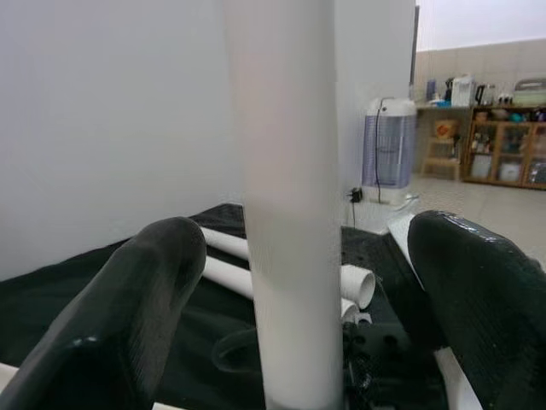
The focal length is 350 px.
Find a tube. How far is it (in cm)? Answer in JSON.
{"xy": [281, 55], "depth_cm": 8.5}
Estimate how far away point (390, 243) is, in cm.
11.1
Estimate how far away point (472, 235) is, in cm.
7.7
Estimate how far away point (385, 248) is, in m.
0.11
